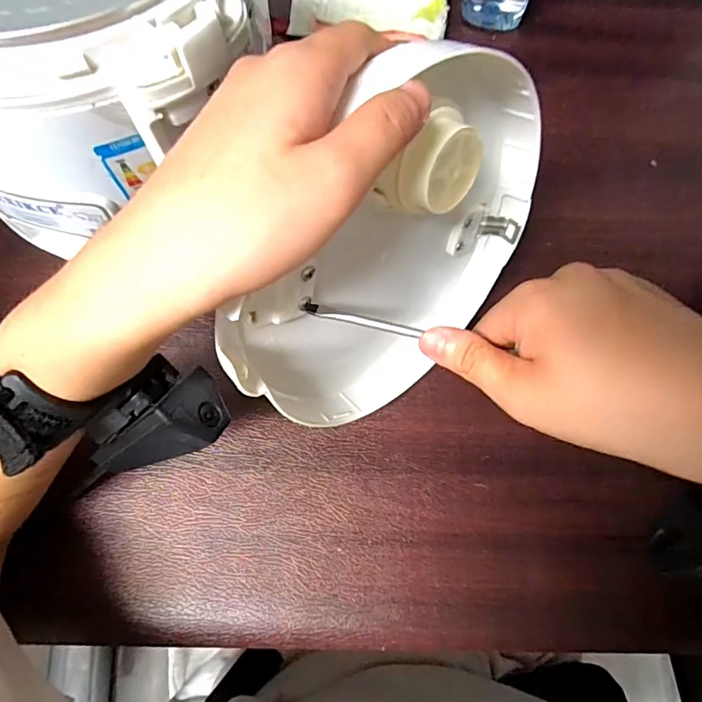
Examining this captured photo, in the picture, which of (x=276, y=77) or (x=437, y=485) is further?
(x=437, y=485)

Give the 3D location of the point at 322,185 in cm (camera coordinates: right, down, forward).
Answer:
(-0.9, -5.0, 14.5)

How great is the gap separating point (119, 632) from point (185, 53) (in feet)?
1.051

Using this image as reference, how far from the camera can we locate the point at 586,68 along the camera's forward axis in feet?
1.554

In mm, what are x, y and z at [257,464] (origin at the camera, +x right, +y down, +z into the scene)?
(-64, 77, 325)

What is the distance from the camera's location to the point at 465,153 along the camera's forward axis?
0.222m

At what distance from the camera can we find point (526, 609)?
303mm

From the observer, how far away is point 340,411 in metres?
0.303

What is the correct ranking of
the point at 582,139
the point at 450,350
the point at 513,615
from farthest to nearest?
the point at 582,139 → the point at 513,615 → the point at 450,350

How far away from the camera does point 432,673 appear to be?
39.9 centimetres

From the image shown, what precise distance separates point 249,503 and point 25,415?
6.77 inches

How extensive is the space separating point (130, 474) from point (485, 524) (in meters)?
0.241

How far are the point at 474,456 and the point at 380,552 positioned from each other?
0.091m

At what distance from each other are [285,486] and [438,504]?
104mm

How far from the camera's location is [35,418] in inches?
6.86

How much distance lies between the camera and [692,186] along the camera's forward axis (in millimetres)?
422

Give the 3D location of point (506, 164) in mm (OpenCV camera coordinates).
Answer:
(97, -116, 298)

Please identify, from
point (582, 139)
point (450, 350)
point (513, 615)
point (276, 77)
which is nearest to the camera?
point (276, 77)

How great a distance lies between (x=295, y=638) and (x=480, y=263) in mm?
276

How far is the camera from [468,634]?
299mm

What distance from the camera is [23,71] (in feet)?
0.633

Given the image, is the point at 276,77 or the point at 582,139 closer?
the point at 276,77

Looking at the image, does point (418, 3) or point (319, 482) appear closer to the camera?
point (319, 482)
